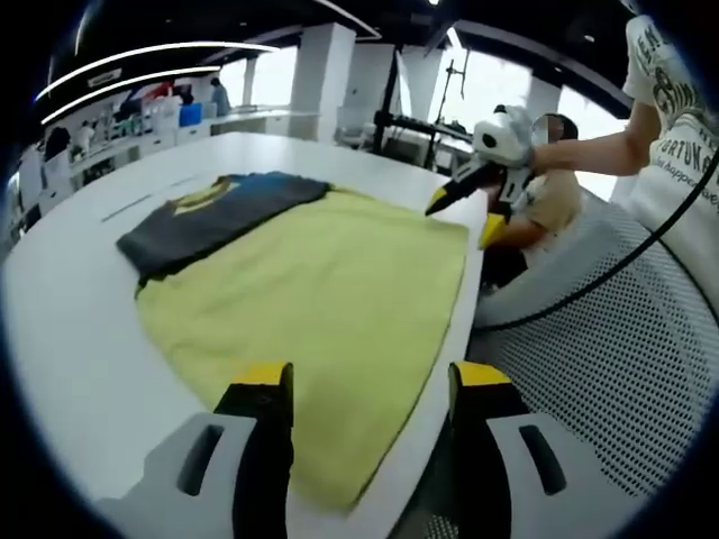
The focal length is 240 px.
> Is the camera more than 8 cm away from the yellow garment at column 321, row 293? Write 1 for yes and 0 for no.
1
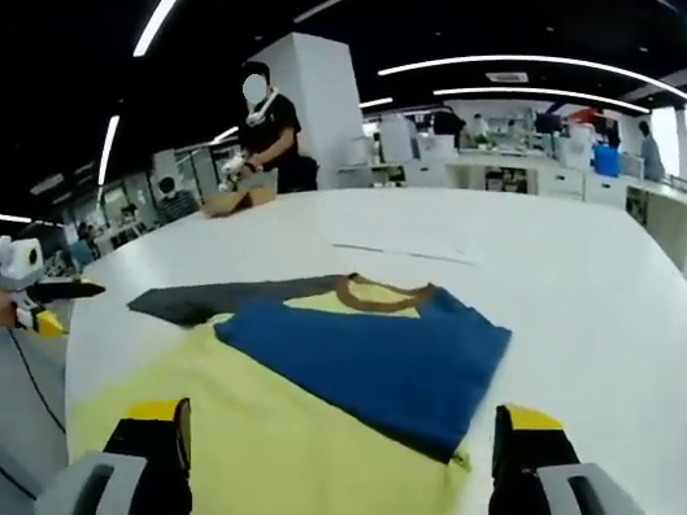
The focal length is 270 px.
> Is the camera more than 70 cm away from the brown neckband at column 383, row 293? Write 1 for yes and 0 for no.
0
